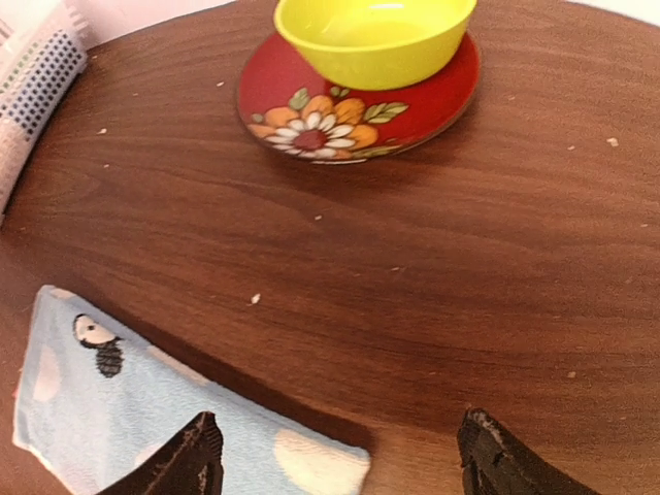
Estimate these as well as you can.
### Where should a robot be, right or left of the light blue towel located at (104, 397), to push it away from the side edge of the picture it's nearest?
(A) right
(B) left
B

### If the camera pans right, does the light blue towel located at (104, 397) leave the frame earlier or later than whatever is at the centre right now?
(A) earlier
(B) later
A

